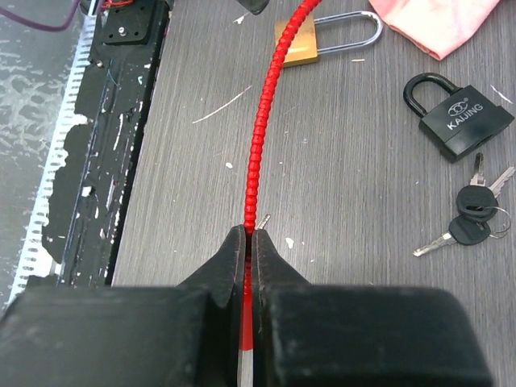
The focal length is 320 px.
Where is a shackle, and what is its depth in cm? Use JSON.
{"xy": [427, 76], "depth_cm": 30.4}
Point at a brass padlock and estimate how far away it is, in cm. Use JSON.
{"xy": [303, 52], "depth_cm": 34.0}
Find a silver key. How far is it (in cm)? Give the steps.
Position in the image: (477, 181)
Edges: (478, 153), (478, 185)
Span in the image = 185 - 153 = 32 px
Real span: about 2.9 cm
Distance from the camera = focal length * real span / span in the image = 320 * 2.9 / 32 = 29.0 cm
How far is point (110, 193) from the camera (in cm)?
37.6
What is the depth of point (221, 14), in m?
0.399
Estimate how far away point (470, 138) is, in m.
0.265
